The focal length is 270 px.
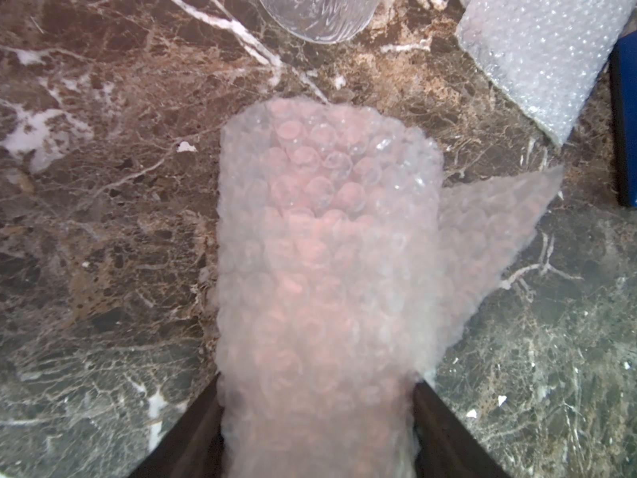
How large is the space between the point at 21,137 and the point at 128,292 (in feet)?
0.267

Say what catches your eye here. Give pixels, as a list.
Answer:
- roll [325,231]

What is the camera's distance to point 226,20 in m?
0.149

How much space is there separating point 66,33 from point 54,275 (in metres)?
0.110

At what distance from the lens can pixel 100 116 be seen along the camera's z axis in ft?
0.424

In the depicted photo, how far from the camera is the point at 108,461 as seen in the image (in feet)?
0.413

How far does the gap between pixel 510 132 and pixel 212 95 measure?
222 mm

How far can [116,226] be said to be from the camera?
0.130 metres

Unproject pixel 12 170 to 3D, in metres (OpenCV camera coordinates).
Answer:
(-0.138, -0.029, 0.118)

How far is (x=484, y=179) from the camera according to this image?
203 millimetres

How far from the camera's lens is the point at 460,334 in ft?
0.625

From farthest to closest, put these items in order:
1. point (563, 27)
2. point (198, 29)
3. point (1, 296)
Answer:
1. point (563, 27)
2. point (198, 29)
3. point (1, 296)

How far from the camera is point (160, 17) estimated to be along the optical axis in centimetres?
13.9

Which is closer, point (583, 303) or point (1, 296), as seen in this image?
point (1, 296)

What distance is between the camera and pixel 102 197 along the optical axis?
0.129 m

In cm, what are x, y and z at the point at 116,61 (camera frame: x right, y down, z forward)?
(-10.2, -8.4, 13.2)

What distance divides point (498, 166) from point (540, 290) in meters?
0.099

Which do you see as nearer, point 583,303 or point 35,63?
point 35,63
